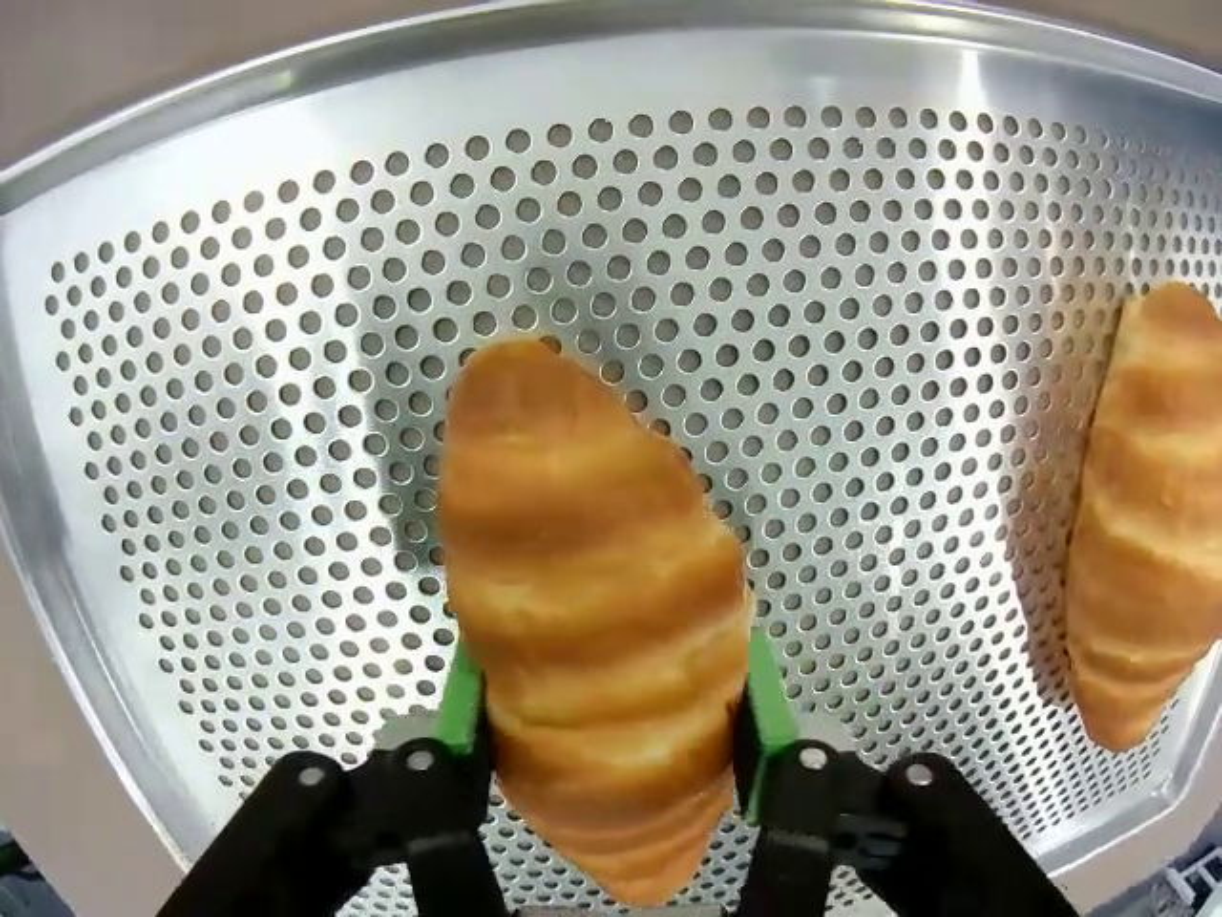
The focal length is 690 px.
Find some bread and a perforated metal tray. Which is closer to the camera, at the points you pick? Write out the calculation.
Bread: pixel (600, 600), depth ≈ 11.3 cm
Perforated metal tray: pixel (846, 239), depth ≈ 13.7 cm
Depths: 11.3 < 13.7
Answer: bread
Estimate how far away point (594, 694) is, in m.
0.110
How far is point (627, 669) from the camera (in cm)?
11.1
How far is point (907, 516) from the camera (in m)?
0.160
